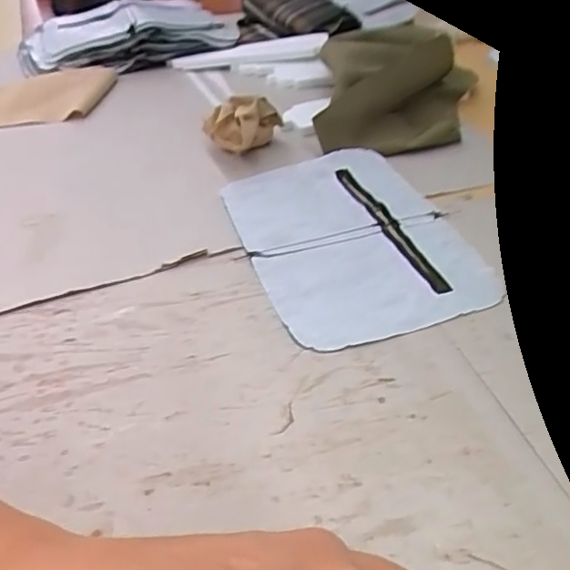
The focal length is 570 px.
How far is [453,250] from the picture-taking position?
354 mm

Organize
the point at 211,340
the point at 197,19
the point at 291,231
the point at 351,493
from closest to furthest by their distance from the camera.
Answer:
the point at 351,493 → the point at 211,340 → the point at 291,231 → the point at 197,19

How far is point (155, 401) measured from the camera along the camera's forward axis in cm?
27.3

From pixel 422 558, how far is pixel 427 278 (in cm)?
16.4

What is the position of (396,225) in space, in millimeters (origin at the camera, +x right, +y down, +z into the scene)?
(74, -39, 378)

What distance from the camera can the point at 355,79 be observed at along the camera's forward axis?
0.465m

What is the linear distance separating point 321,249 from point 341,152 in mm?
118

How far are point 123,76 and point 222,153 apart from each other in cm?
22.5

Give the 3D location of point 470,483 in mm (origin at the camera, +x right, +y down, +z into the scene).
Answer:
(76, 81, 234)

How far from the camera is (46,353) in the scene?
0.981 feet

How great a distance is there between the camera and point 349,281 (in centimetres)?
34.0

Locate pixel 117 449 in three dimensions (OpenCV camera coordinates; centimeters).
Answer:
(-7.3, 7.2, 25.2)

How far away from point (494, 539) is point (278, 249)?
0.682ft

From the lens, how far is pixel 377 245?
36.3cm

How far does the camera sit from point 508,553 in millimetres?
211

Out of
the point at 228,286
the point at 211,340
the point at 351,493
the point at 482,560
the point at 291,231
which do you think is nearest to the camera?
the point at 482,560

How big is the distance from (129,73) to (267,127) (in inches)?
10.01

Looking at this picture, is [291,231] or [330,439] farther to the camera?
[291,231]

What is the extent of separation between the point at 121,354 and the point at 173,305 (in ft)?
0.143

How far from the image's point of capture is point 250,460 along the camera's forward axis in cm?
24.7

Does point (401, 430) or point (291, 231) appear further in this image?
point (291, 231)

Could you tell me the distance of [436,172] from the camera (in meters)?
0.445

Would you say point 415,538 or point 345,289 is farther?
point 345,289
